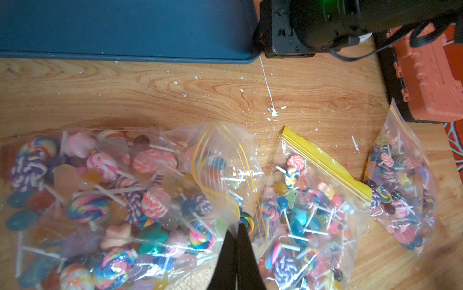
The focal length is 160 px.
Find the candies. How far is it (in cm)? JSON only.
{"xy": [87, 208], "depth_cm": 13.1}
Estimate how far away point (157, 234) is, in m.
0.143
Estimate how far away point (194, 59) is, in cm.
20.8
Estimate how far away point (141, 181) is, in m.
0.149
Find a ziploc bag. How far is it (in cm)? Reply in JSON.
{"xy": [112, 200], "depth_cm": 13.8}
